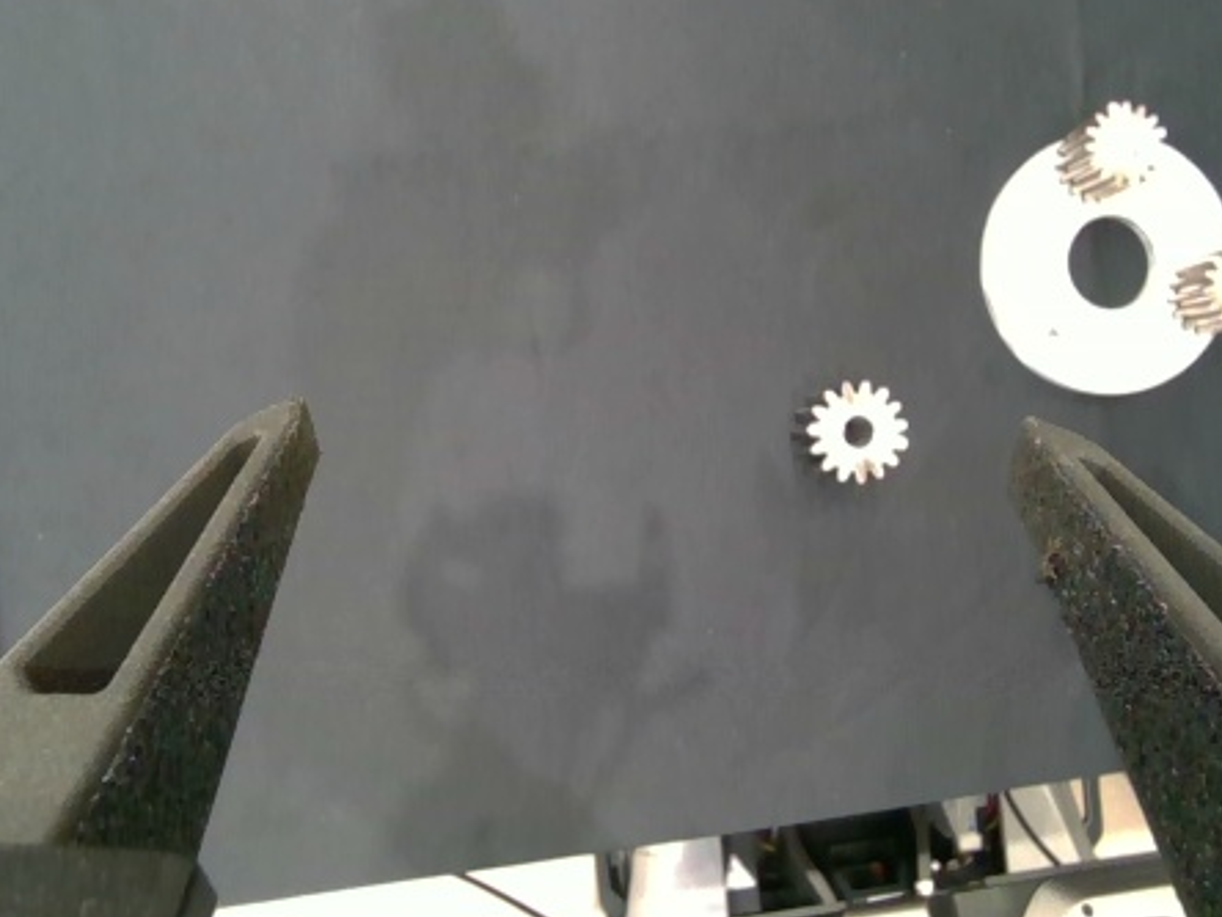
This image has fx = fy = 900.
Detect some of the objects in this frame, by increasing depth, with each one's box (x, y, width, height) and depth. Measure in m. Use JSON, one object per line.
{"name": "white gear", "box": [806, 380, 102, 105], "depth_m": 0.450}
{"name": "white gear", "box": [1057, 102, 110, 102], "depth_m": 0.451}

